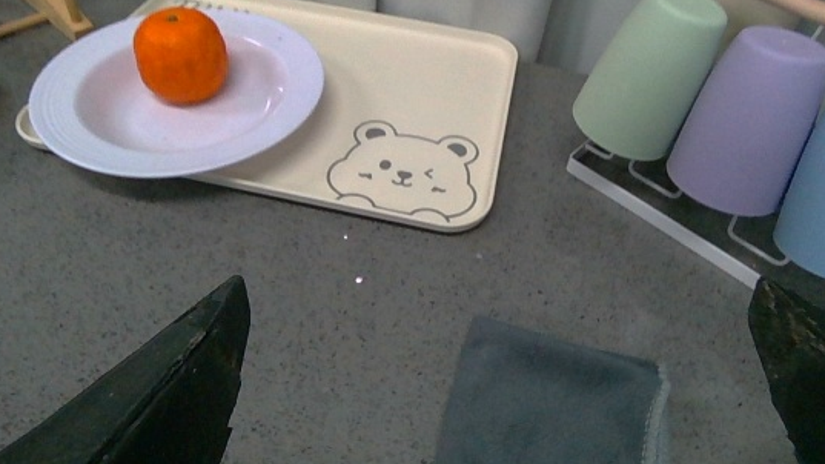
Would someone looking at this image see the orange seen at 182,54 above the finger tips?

Yes.

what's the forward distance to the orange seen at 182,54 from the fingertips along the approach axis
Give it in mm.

Estimated 378 millimetres.

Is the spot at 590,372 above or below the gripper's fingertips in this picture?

The spot at 590,372 appears below the gripper's fingertips in the picture.

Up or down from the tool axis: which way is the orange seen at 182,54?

It's down in the gripper's frame.

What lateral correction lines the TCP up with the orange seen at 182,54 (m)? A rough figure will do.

0.21 metres left, roughly.

